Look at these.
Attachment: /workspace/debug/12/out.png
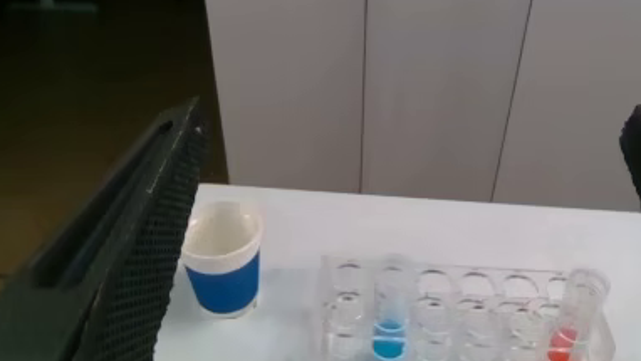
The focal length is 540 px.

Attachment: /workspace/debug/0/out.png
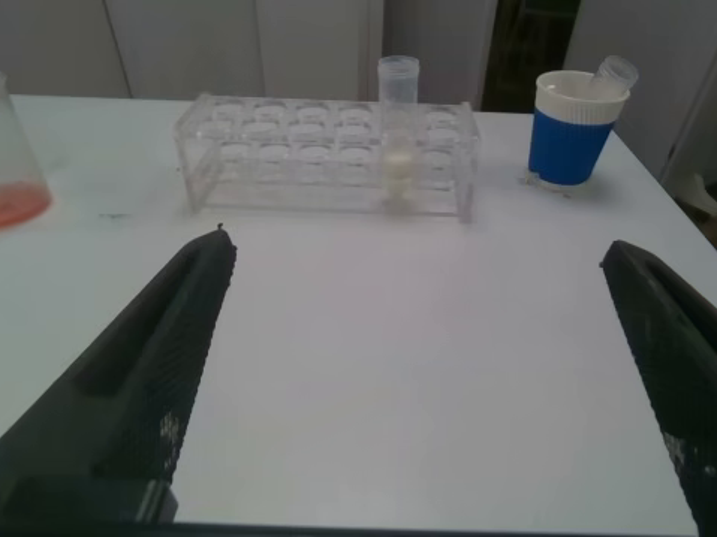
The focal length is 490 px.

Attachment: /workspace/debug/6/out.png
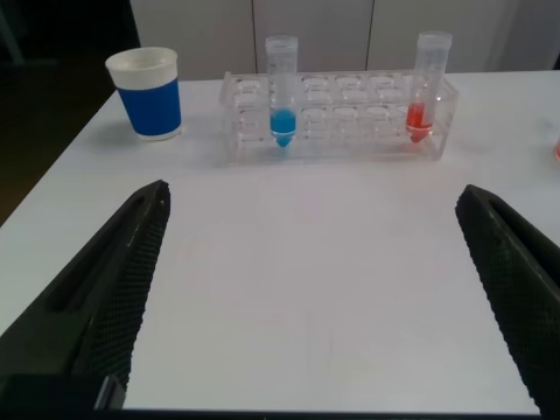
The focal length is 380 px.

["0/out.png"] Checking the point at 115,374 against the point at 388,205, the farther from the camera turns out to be the point at 388,205.
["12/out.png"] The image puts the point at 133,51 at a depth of 2791 mm.
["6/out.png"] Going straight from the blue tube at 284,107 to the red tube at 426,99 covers 146 mm.
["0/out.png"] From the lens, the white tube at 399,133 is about 385 mm away.
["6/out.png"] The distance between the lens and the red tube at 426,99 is 385 mm.
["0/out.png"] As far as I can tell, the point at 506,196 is 443 mm from the camera.
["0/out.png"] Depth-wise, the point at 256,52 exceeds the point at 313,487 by 1076 mm.
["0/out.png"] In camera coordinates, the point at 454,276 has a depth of 357 mm.
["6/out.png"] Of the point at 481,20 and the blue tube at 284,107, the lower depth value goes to the blue tube at 284,107.
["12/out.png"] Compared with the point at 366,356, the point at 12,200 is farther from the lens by 1454 mm.
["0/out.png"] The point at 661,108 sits 1416 mm from the camera.
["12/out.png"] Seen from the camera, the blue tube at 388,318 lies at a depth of 441 mm.
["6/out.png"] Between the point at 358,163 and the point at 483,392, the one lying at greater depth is the point at 358,163.
